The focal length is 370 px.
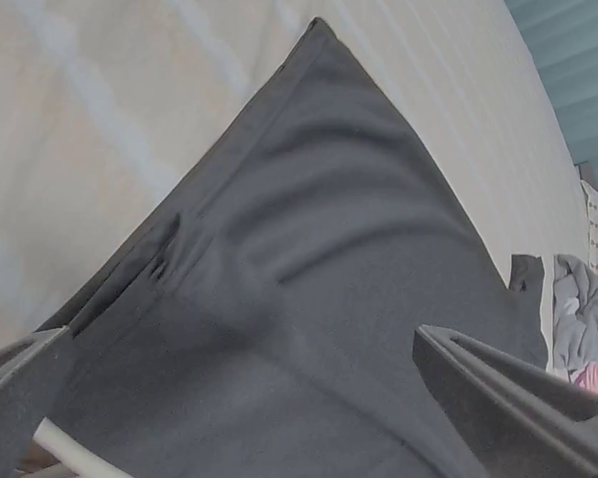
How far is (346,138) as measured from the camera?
9.72 inches

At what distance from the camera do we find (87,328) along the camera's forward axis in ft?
0.435

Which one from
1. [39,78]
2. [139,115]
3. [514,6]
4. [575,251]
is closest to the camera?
[39,78]

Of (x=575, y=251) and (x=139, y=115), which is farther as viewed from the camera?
(x=575, y=251)

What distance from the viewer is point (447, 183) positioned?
0.342m

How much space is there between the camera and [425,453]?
0.293 m

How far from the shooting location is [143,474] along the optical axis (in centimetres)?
14.6

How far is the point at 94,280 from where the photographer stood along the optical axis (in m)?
0.138

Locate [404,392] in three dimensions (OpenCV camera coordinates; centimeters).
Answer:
(7.8, 11.4, 27.2)

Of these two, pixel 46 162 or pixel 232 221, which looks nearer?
pixel 46 162

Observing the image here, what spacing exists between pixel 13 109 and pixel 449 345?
0.168 meters

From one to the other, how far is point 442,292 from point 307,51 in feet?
0.738

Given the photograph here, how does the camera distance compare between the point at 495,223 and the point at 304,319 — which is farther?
the point at 495,223

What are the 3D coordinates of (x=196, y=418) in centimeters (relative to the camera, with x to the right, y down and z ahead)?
(-4.4, 8.4, 16.3)

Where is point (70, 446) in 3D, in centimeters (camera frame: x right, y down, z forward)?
(-8.7, 8.9, 12.8)

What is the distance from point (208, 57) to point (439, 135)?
0.269 metres

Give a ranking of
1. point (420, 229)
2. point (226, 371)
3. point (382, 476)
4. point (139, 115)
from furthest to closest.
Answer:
point (420, 229)
point (382, 476)
point (226, 371)
point (139, 115)

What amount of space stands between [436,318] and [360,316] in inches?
3.99

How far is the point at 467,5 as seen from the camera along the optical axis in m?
0.601

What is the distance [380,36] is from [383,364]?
0.279m

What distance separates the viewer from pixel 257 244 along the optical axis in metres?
0.191

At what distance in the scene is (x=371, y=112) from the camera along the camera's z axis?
0.267m

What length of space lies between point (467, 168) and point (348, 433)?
309 mm
